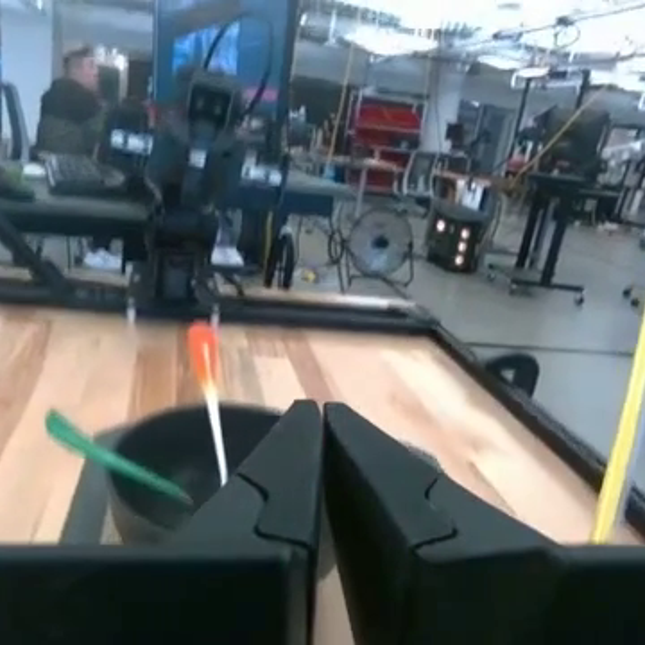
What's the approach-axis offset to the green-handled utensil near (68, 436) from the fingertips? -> 171 mm forward.
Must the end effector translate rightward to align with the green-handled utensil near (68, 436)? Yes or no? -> no
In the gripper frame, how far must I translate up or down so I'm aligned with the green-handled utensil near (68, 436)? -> 106 mm down.
